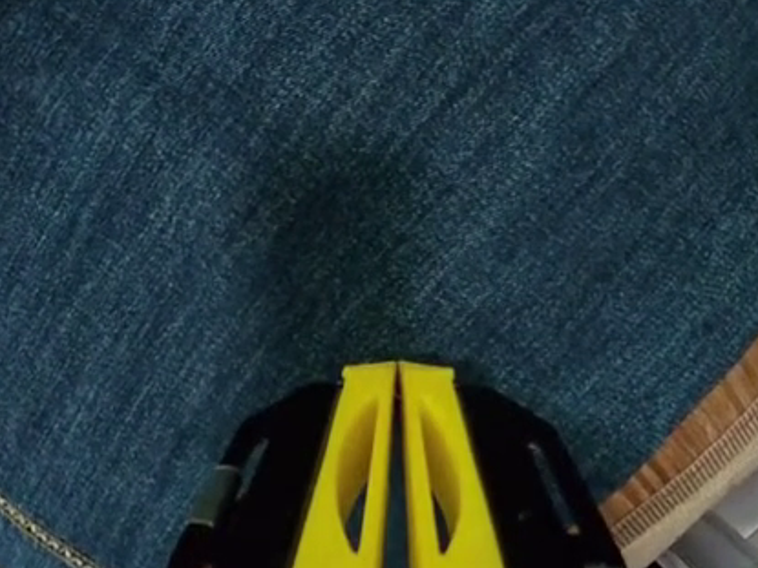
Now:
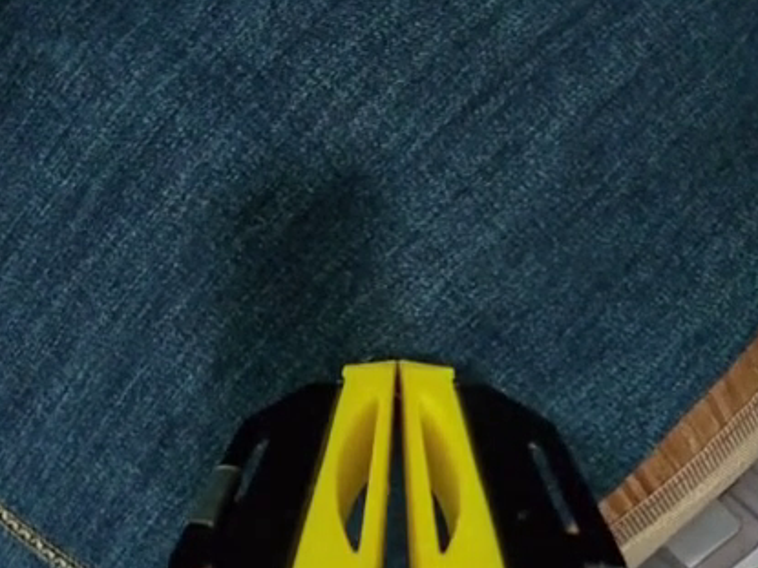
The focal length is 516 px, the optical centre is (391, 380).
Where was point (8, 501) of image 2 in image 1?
[35, 515]
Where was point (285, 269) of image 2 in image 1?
[275, 281]
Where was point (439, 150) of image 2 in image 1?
[419, 149]
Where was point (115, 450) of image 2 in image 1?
[130, 462]
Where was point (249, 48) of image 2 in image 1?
[217, 64]
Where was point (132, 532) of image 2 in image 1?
[152, 538]
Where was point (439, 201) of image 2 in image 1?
[422, 202]
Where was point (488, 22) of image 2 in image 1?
[461, 9]
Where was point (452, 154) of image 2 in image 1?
[433, 152]
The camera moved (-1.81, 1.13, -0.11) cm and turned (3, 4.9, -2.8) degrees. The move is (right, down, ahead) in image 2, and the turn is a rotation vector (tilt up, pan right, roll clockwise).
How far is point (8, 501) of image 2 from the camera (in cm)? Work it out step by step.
Same point in image 1: (35, 515)
Lens distortion: too large to triangulate
Depth ≈ 18.5 cm
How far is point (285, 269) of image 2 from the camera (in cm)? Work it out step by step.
Same point in image 1: (275, 281)
Lens distortion: small
With the camera's turn undone = (275, 281) rotated by (-3, -4.9, 2.8) degrees = (233, 300)
Disparity in x = 233 − 285 = -52 px
Pixels from centre = 233 − 391 = -158 px
Depth = (focal length × move right − pixels from centre × move ahead) / disparity = (516 × (-1.81) − (-158) × (-0.11)) / (-52) = (-933.96 − 17.38) / (-52) = -951.34 / (-52) = 18.3 cm
